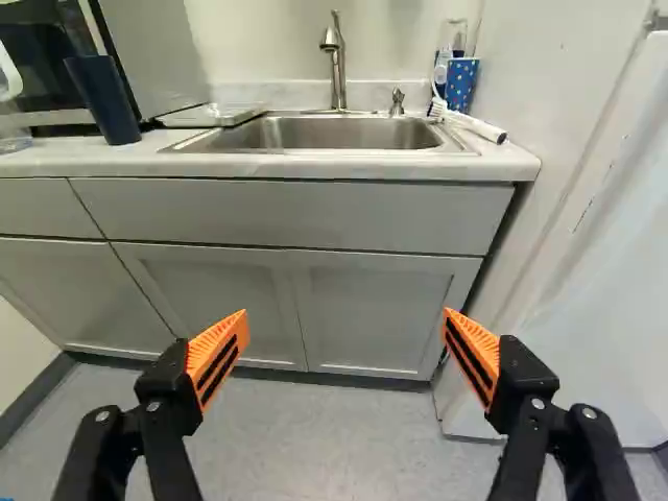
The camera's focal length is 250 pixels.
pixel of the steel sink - x=333, y=134
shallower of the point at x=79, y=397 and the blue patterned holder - the blue patterned holder
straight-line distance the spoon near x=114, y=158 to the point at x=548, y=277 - not found
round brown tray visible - no
